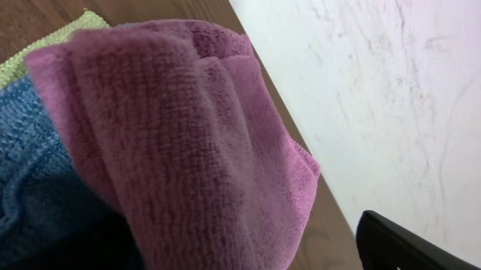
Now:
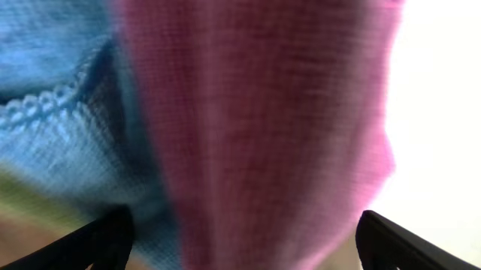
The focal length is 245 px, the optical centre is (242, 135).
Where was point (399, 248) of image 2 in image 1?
on the gripper
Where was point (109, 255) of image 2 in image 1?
on the gripper
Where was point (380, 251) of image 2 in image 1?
on the gripper
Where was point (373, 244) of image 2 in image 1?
on the gripper
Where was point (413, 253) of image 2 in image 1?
on the gripper
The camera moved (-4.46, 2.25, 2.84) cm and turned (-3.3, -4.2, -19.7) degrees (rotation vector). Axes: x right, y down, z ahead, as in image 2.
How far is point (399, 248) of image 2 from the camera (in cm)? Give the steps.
In image 1: it moves with the camera, so can't triangulate
Estimated depth ≈ 7.0 cm
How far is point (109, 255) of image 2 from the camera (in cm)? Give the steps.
In image 1: it moves with the camera, so can't triangulate
Estimated depth ≈ 8.2 cm
